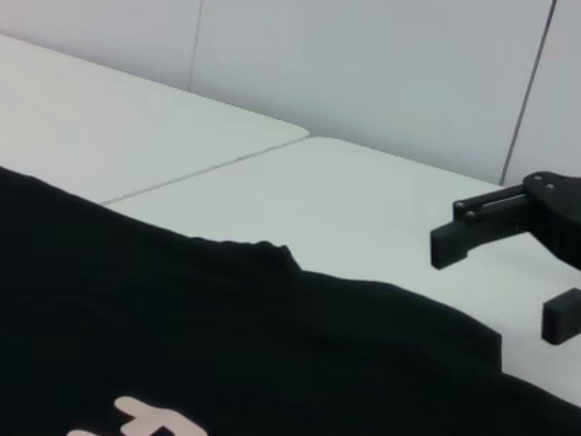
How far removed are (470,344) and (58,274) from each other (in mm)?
230

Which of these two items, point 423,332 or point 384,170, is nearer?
point 423,332

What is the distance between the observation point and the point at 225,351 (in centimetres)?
43.3

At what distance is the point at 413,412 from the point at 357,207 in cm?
30.2

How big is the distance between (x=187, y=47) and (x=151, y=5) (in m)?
0.060

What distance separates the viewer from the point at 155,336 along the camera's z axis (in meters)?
0.436

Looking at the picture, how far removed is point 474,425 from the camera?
1.339 ft

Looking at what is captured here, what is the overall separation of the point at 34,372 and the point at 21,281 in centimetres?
9.2

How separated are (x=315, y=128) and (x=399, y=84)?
9.8 centimetres

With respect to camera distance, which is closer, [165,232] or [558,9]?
[165,232]

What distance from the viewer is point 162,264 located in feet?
1.697

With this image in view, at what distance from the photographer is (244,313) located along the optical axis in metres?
0.475

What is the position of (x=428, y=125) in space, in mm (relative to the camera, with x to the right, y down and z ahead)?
(134, -90, 868)

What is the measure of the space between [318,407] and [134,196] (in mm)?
277

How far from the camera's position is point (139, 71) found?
0.970 m

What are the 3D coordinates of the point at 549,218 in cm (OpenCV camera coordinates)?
(12.0, 0.0, 41.8)

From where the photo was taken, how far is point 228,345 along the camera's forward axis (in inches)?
17.28

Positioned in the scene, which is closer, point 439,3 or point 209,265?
point 209,265

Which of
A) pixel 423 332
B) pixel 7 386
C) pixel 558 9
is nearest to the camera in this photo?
pixel 7 386

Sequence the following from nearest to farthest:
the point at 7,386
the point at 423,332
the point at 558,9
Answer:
the point at 7,386, the point at 423,332, the point at 558,9

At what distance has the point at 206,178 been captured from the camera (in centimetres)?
69.1

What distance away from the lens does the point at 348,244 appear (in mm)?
616

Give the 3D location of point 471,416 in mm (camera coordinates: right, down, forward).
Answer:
(84, 92, 414)
